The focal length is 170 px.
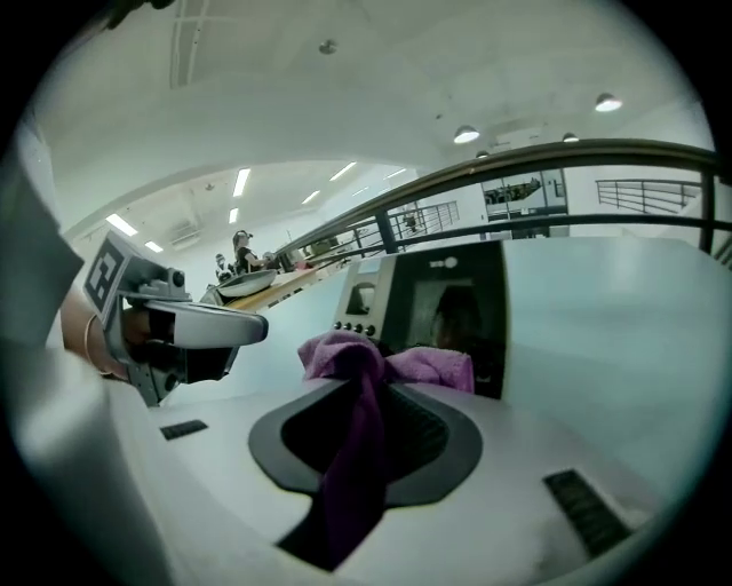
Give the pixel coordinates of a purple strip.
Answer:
[356, 459]

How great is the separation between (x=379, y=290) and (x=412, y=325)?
4.8 cm

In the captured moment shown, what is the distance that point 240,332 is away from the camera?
0.119 m

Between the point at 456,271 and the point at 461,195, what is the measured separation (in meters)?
6.977

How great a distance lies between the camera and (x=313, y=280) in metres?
1.194

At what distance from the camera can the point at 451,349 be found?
10.9 centimetres

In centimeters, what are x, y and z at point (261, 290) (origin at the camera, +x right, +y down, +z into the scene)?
(-70.9, 1.0, 104.7)

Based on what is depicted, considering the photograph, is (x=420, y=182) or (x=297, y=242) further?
(x=297, y=242)

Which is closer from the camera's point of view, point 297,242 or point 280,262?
point 297,242

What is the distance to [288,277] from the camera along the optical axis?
46.90 inches

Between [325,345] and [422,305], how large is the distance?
0.079 metres

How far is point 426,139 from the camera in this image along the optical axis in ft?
10.830

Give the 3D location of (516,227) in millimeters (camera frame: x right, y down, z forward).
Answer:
(502, -208, 457)

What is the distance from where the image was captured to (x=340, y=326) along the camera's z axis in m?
0.177

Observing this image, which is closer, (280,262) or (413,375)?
(413,375)

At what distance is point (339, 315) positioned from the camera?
0.184 meters

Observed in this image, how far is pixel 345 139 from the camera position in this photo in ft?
7.788

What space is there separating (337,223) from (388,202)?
0.396 metres
